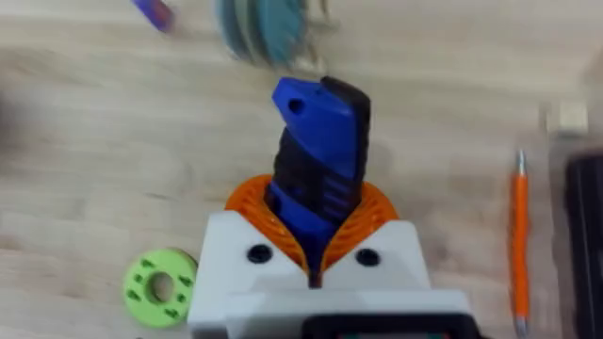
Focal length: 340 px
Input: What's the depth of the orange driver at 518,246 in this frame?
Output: It's about 39.8 cm away.
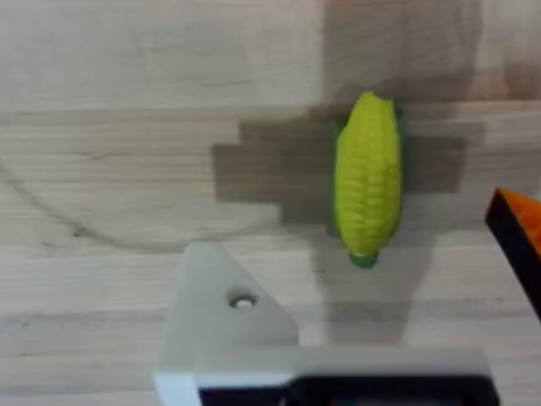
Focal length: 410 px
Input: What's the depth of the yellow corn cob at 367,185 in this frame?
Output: It's about 19.3 cm away.
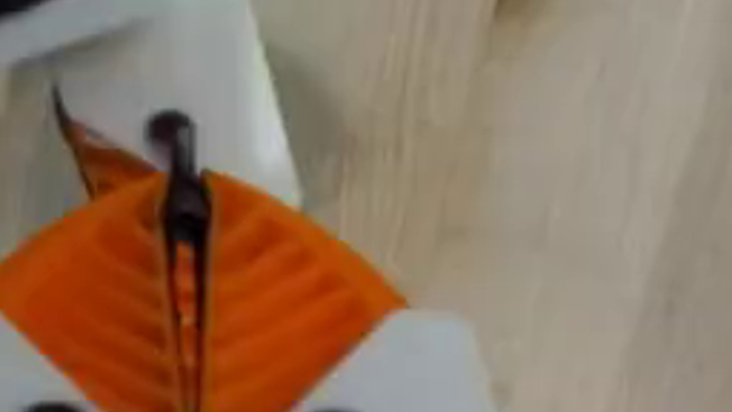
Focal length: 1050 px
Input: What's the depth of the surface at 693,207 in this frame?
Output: It's about 44.5 cm away.
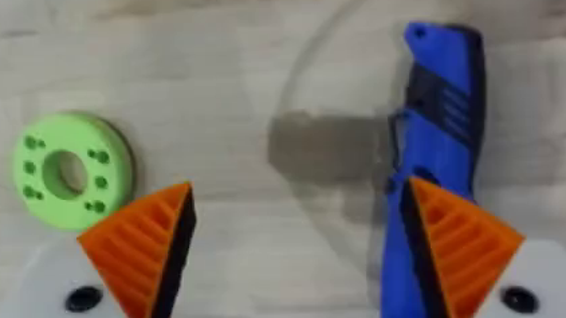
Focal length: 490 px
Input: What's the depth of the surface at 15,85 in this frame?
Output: It's about 37.1 cm away.
